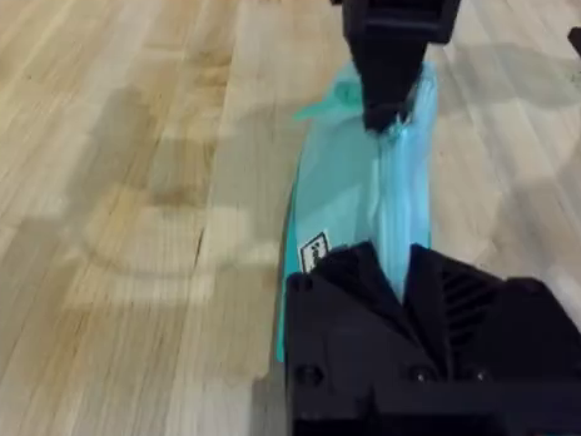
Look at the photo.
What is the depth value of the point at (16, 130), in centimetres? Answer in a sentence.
From the lens, the point at (16, 130) is about 36 cm away.
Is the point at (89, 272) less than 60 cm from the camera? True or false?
true
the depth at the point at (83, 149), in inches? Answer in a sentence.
The depth of the point at (83, 149) is 14 in.
